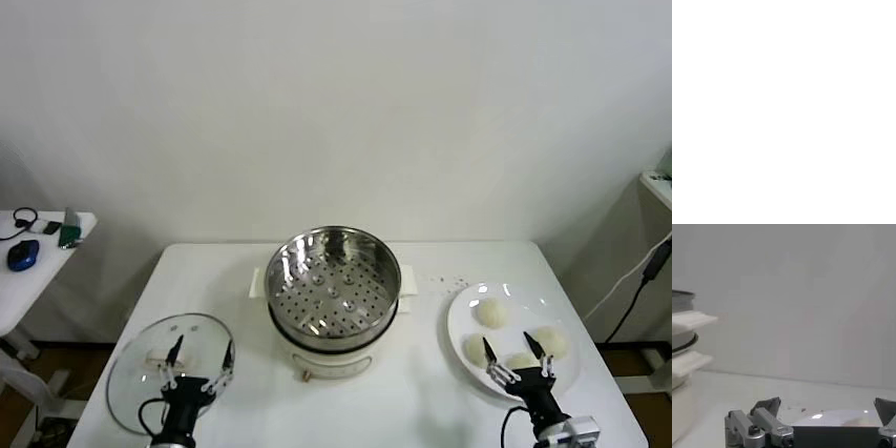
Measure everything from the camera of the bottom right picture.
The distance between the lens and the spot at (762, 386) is sixty-two centimetres.
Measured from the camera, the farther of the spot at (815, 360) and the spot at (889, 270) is the spot at (815, 360).
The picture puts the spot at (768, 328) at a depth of sixty-four centimetres.
